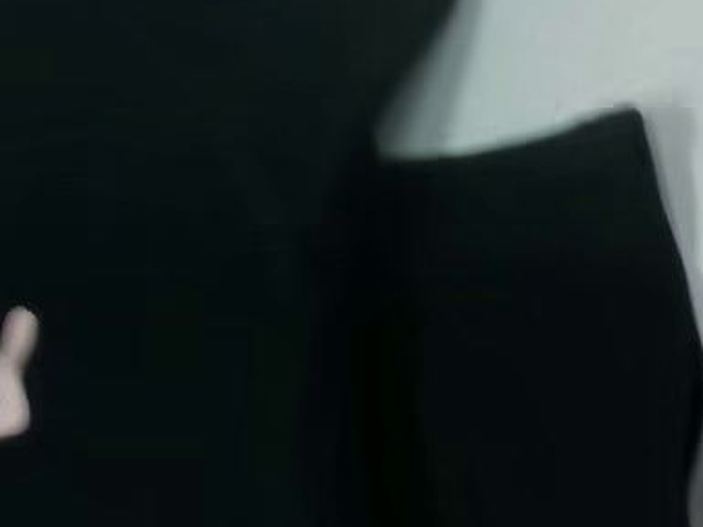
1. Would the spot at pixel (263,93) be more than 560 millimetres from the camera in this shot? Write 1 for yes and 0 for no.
0
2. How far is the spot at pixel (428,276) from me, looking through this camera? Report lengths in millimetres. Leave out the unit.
318
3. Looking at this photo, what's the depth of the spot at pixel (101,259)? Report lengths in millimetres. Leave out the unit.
390
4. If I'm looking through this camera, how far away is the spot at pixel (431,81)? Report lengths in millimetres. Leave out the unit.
337
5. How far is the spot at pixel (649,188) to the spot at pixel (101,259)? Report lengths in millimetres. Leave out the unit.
195
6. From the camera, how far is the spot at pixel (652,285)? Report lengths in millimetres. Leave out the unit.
282
